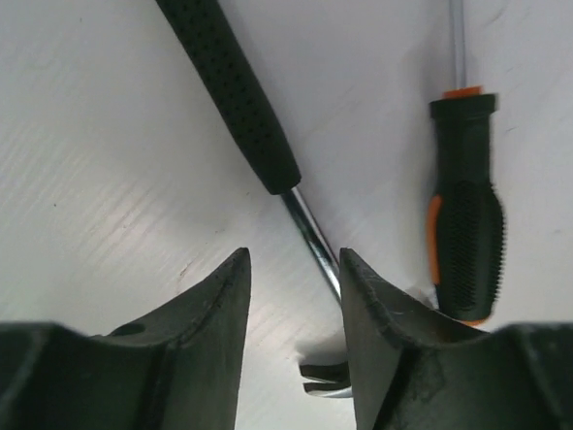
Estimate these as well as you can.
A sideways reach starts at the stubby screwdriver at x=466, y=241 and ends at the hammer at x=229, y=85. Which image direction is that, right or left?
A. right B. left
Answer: B.
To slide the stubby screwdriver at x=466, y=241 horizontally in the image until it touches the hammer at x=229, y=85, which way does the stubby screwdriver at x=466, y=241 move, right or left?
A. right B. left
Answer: B.
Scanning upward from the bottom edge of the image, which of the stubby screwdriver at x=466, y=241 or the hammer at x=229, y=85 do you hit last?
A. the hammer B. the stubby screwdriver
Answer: A.
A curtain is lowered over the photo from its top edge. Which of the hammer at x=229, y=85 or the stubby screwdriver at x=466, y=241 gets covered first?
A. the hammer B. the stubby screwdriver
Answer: A.
